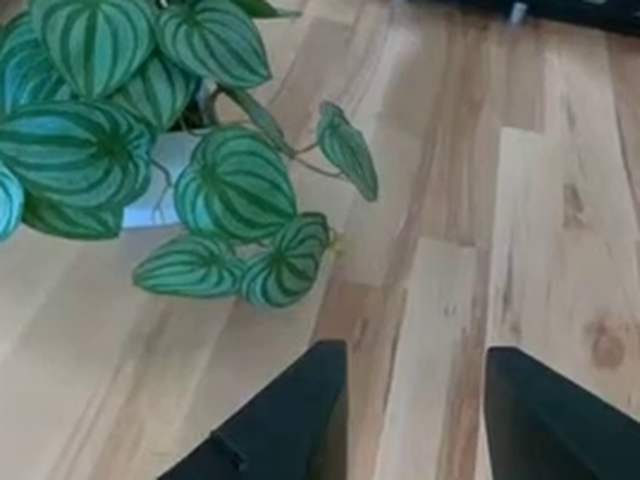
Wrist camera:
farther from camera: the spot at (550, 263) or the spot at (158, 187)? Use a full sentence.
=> Looking at the spot at (550, 263) and the spot at (158, 187), the one further back is the spot at (550, 263).
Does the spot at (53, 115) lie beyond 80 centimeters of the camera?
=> No
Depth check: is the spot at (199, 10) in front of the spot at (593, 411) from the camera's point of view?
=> No
